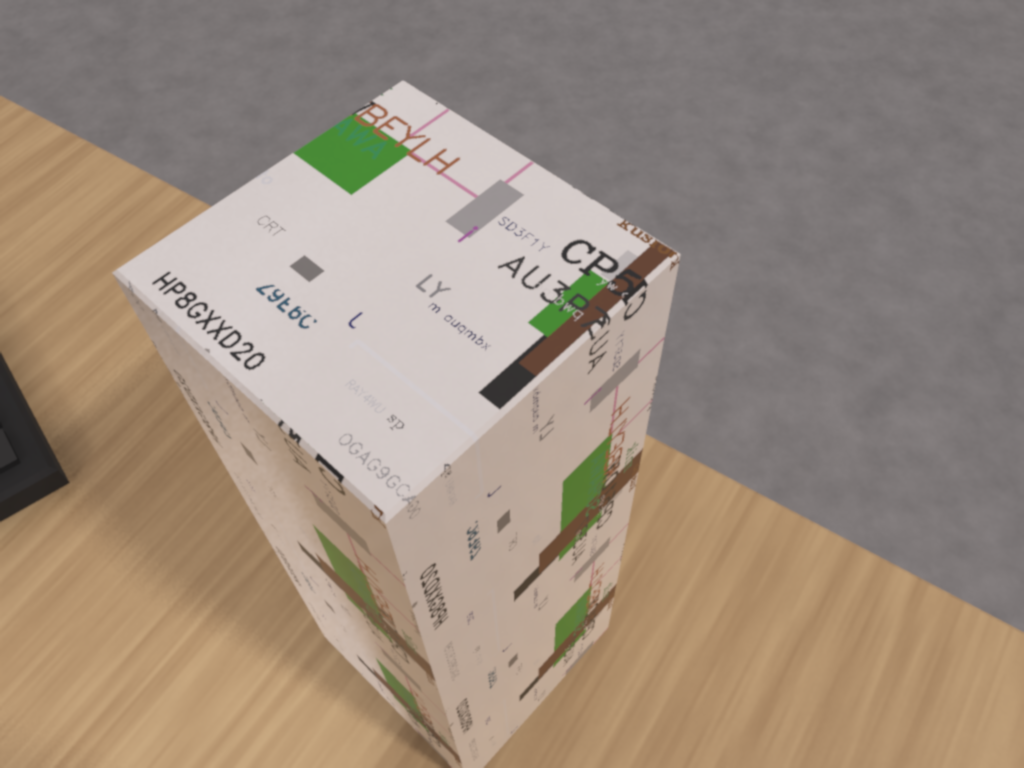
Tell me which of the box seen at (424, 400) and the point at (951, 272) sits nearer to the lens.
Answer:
box seen at (424, 400)
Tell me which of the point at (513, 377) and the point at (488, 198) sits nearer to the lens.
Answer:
point at (513, 377)
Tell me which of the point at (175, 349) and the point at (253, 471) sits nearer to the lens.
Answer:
point at (175, 349)
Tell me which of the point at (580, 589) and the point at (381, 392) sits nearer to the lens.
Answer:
point at (381, 392)
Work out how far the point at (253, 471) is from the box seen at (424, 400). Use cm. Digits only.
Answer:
6.2
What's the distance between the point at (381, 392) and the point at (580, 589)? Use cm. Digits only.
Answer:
12.3
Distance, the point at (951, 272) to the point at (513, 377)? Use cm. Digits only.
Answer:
158.6
